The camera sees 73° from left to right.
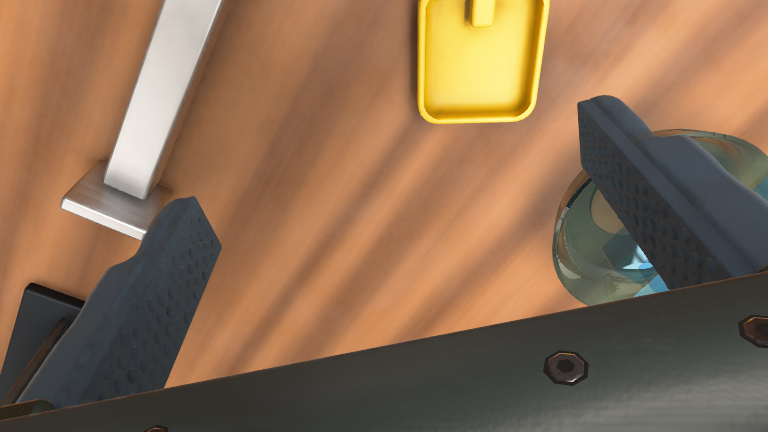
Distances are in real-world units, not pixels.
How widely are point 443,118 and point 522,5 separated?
59 mm

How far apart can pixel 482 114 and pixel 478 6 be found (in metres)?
0.05

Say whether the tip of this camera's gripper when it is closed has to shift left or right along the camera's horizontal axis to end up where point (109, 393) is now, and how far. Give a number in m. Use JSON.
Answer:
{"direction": "left", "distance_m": 0.053}

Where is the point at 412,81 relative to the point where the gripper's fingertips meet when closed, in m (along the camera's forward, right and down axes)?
(0.098, 0.013, -0.054)

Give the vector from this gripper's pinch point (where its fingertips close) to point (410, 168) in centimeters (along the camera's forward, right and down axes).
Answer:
(12.4, 1.4, -1.5)

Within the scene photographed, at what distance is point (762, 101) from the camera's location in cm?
25.9

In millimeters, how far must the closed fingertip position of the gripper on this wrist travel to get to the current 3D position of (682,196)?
78

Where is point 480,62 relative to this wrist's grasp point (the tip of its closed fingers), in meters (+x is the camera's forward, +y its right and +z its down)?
(0.091, 0.045, -0.061)

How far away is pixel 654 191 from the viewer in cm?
10.1

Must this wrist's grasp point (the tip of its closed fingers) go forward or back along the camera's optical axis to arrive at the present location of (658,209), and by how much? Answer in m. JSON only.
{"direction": "back", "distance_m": 0.053}

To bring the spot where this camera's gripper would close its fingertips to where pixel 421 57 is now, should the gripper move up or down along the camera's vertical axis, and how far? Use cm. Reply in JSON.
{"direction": "up", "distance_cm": 5.9}

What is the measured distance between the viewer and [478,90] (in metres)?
0.25

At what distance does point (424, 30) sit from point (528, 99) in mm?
60

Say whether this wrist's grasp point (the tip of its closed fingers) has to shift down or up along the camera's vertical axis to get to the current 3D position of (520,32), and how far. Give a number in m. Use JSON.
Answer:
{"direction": "up", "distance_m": 0.072}

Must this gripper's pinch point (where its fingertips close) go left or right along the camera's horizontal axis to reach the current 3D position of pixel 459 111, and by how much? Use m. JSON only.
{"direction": "right", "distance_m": 0.036}

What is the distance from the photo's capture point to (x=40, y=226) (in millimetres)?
293

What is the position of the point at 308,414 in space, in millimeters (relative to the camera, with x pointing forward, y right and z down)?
(61, -9, 23)

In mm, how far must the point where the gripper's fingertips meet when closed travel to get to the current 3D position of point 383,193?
132

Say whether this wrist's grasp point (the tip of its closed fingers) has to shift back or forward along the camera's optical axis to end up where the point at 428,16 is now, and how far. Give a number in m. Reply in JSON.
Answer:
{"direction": "forward", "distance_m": 0.078}

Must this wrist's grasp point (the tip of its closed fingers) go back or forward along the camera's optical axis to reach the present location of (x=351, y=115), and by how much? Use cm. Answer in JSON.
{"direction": "forward", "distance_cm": 10.7}
